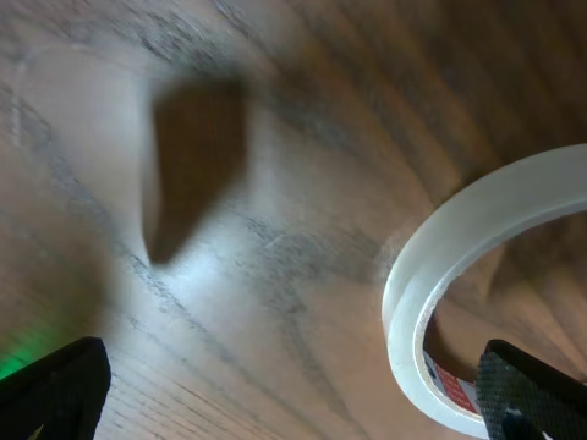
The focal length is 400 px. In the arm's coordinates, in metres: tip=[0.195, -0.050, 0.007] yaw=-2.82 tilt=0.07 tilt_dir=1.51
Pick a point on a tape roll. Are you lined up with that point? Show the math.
Tape roll: at (568, 181)
Where the gripper would land: (288, 300)
Offset right in the picture ~ 0.058 m
Offset up in the picture ~ 0.043 m
Picture right, in the arm's axes = (cos(yaw), sin(yaw)) = (cos(-2.82), sin(-2.82)) = (-0.949, -0.316)
Picture up, in the arm's axes = (-sin(yaw), cos(yaw)) = (0.316, -0.949)
Move = offset right * picture right + offset up * picture up = 0.058 * (-0.949, -0.316) + 0.043 * (0.316, -0.949) = (-0.041, -0.059) m
Target = tip + move = (0.195, -0.050) + (-0.041, -0.059) = (0.154, -0.109) m
Distance to move = sqrt((-0.041)**2 + (-0.059)**2) = 0.072 m
Lined up (within 0.02 m)? 0.072 >= 0.02, so no
